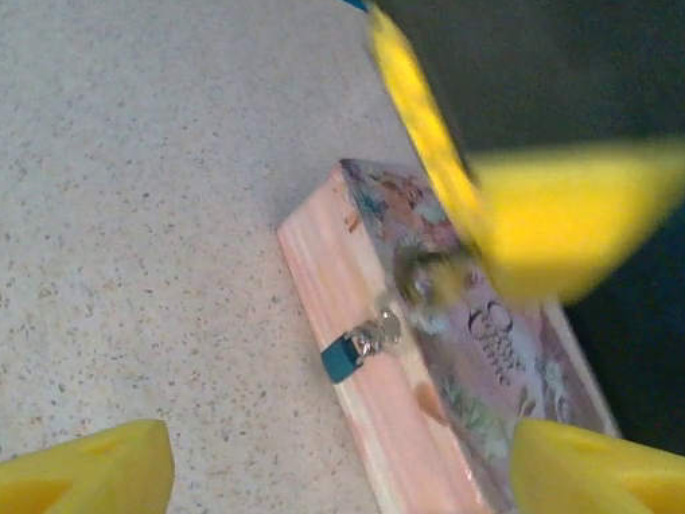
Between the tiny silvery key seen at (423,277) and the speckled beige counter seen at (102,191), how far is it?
My estimate is 21.9 cm.
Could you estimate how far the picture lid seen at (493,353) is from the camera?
Estimated at 36.7 cm.
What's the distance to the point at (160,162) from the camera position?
Its depth is about 38.0 cm.
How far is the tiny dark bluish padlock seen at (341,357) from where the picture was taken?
I'd estimate 35.1 cm.
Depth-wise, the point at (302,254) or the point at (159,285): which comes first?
The point at (159,285) is closer to the camera.
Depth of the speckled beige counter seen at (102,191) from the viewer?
Looks like 33.8 cm.
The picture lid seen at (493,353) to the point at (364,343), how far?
9.4 cm
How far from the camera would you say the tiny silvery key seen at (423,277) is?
Estimated at 36.0 cm.
